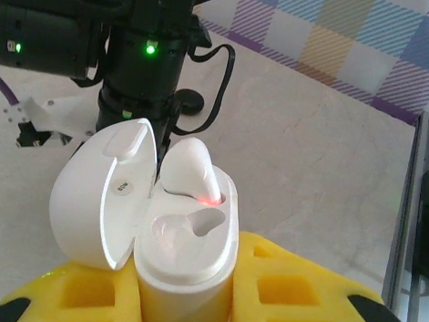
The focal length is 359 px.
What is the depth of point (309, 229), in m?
0.411
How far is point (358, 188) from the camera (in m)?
0.484
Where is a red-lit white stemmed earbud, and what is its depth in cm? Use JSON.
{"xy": [191, 170], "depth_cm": 8.6}
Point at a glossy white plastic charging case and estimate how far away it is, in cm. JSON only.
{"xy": [185, 253], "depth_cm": 6.9}
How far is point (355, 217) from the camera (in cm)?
44.0
